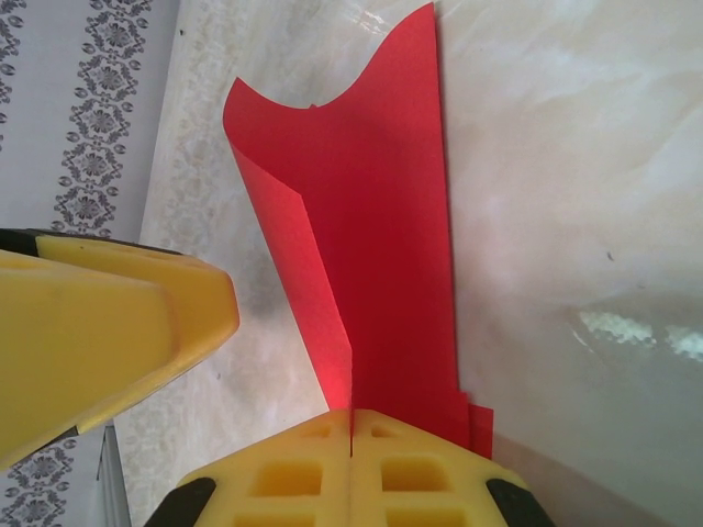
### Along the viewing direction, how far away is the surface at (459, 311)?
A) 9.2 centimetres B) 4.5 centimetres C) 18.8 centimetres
A

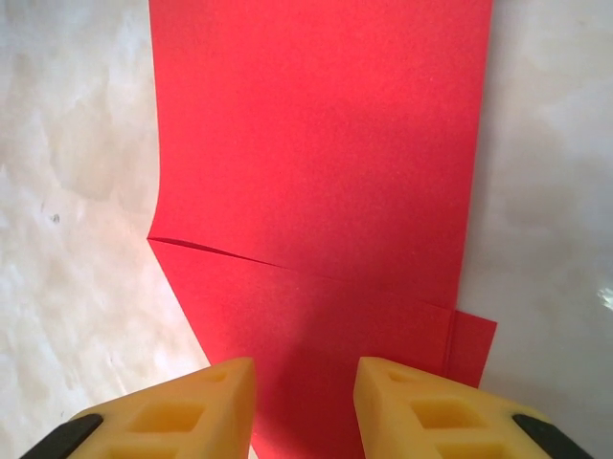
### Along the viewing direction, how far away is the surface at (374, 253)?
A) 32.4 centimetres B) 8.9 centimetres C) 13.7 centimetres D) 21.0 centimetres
B

